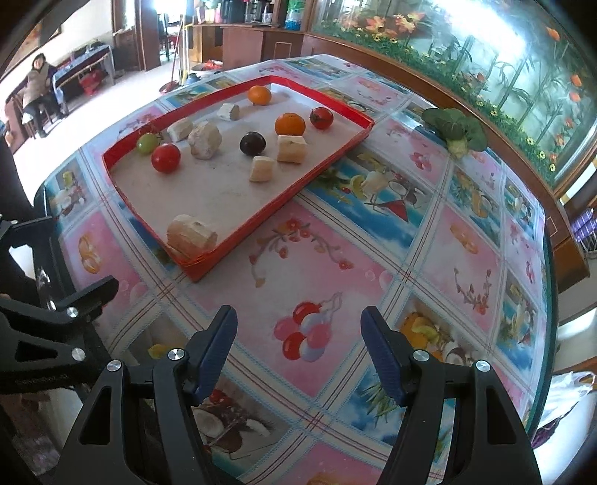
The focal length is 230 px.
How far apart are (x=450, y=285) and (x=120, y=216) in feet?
1.118

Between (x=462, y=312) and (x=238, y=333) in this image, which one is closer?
(x=238, y=333)

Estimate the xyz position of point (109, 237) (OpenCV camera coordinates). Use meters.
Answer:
(-0.175, -0.011, 0.162)

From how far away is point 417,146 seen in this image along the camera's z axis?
0.315m

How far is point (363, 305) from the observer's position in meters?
0.175

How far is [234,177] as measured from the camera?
8.37 inches

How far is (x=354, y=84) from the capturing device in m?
0.407

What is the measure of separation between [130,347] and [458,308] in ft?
0.968

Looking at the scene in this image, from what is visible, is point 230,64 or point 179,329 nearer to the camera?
point 179,329

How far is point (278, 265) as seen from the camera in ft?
0.590

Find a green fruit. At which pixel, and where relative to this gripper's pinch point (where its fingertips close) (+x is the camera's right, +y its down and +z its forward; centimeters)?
(147, 143), offset (-17.2, -15.8, 7.2)

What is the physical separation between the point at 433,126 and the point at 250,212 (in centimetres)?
41.9

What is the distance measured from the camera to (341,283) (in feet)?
0.594

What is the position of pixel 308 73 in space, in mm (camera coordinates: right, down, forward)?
(26, -387, 397)

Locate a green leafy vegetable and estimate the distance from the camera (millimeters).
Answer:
(457,129), 301 millimeters

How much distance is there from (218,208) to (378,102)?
40.4cm

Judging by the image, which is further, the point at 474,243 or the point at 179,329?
the point at 474,243

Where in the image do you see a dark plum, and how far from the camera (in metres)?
[253, 143], 0.216 metres

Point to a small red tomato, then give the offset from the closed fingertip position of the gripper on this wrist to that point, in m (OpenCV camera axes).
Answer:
(321, 118), offset (0.030, -0.202, 0.126)

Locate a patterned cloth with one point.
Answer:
[336, 261]

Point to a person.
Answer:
[35, 93]

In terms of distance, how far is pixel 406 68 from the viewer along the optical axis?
2.667ft

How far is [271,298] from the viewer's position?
0.166 m
